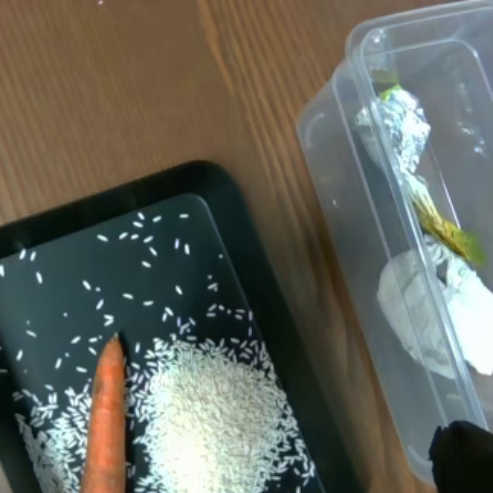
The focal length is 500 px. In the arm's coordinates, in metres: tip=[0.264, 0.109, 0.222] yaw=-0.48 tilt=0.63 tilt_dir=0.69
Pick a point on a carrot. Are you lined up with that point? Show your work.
Carrot: at (104, 480)
Going straight down, the gripper lands at: (95, 371)
Error right in the picture ≈ 0.006 m
Error up in the picture ≈ -0.062 m
Picture right, in the arm's axes = (cos(yaw), sin(yaw)) = (cos(-0.48), sin(-0.48)) = (0.887, -0.462)
Picture up, in the arm's axes = (-sin(yaw), cos(yaw)) = (0.462, 0.887)
Move = error right · picture right + error up · picture up = 0.006 · (0.887, -0.462) + (-0.062) · (0.462, 0.887) = (-0.023, -0.058) m
Target = tip + move = (0.264, 0.109) + (-0.023, -0.058) = (0.241, 0.051) m
Length of the move = √((-0.023)² + (-0.058)²) = 0.062 m
Lined up (within 0.02 m)? 0.062 ≥ 0.02, so no
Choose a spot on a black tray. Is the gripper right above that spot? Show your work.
Black tray: at (191, 190)
Going straight down, the gripper lands at: (95, 371)
Error right in the picture ≈ 0.060 m
Error up in the picture ≈ 0.119 m
Picture right, in the arm's axes = (cos(yaw), sin(yaw)) = (cos(-0.48), sin(-0.48)) = (0.887, -0.462)
Picture up, in the arm's axes = (-sin(yaw), cos(yaw)) = (0.462, 0.887)
Move = error right · picture right + error up · picture up = 0.060 · (0.887, -0.462) + 0.119 · (0.462, 0.887) = (0.108, 0.078) m
Target = tip + move = (0.264, 0.109) + (0.108, 0.078) = (0.372, 0.187) m
Length of the move = √(0.108² + 0.078²) = 0.133 m
Lined up (within 0.02 m)? 0.133 ≥ 0.02, so no
